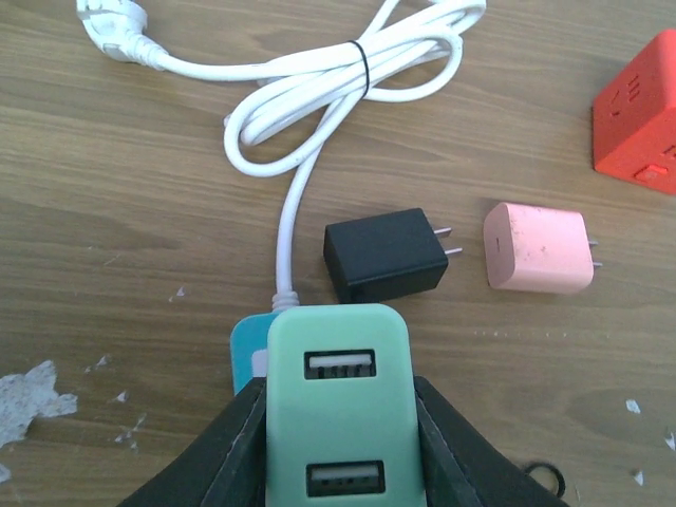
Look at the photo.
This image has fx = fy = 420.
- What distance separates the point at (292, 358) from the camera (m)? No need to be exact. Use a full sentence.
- Relative to the camera, the point at (292, 358) sits at a depth of 0.07 m.
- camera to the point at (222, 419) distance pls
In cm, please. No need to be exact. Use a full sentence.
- From the lens, the point at (222, 419) is about 7 cm away.
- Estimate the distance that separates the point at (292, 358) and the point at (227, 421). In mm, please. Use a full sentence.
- The segment joining the point at (292, 358) and the point at (227, 421) has a length of 16 mm.
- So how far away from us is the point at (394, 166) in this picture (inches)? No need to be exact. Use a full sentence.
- The point at (394, 166) appears at a camera distance of 9 in.
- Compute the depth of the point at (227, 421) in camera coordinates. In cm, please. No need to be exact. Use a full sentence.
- Seen from the camera, the point at (227, 421) lies at a depth of 7 cm.
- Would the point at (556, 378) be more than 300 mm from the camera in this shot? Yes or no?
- no
